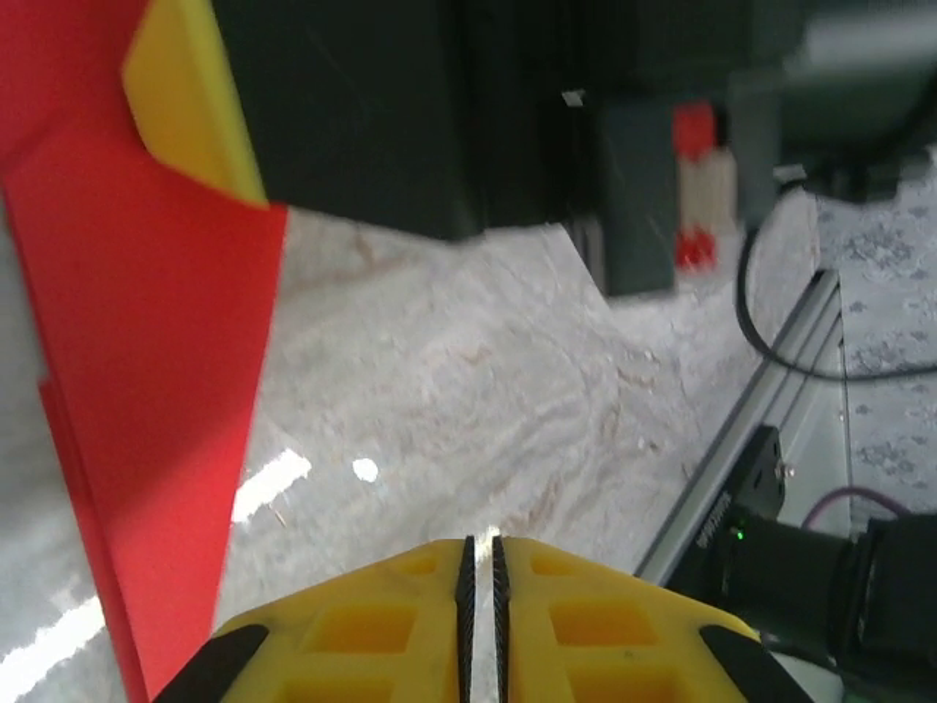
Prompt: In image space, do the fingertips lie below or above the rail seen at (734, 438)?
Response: Below

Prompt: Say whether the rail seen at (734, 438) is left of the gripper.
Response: No

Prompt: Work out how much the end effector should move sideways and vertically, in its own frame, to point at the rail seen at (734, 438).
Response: Right 0.16 m, then down 0.13 m

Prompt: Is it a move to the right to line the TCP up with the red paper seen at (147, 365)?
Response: No

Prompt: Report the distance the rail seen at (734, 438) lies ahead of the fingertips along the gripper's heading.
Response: 0.23 m

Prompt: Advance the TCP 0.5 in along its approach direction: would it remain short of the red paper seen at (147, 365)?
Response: Yes

